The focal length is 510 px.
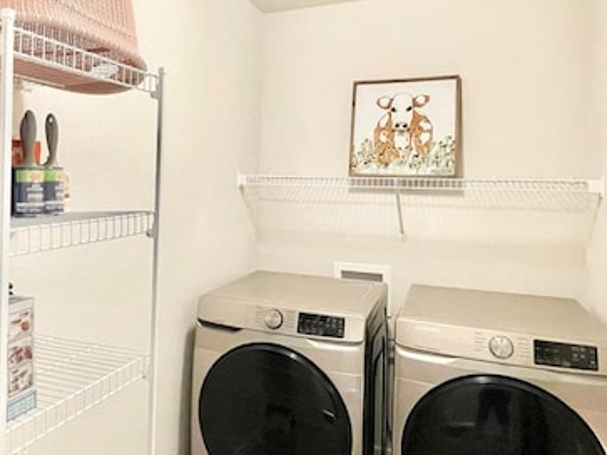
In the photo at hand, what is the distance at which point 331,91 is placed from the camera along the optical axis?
262 cm

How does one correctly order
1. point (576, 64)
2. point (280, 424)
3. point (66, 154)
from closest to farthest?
point (66, 154)
point (280, 424)
point (576, 64)

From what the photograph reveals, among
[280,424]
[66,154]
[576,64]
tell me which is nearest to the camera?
[66,154]

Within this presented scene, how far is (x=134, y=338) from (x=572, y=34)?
86.4 inches

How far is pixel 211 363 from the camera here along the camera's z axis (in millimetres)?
1950

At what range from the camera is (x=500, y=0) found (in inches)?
93.4

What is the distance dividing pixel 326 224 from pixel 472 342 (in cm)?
105

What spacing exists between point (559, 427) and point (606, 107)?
1.14m

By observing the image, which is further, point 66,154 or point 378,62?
point 378,62

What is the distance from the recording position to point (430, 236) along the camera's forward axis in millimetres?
2538

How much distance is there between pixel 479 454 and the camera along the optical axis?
1763mm

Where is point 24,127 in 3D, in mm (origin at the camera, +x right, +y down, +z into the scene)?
(-578, -204, 962)

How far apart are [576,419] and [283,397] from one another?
0.89m

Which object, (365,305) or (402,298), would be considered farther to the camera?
(402,298)

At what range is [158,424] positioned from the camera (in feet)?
6.21

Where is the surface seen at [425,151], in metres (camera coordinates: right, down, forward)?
(0.56, -0.37, 2.46)

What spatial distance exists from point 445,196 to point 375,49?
0.80 metres

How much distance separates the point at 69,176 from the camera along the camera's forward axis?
132 centimetres

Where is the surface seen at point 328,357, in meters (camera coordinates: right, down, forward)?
(0.07, 0.44, 1.83)

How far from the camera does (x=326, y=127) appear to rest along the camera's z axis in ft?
8.66

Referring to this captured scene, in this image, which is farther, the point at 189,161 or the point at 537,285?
the point at 537,285

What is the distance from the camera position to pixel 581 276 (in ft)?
7.78

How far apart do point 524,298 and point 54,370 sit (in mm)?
1889
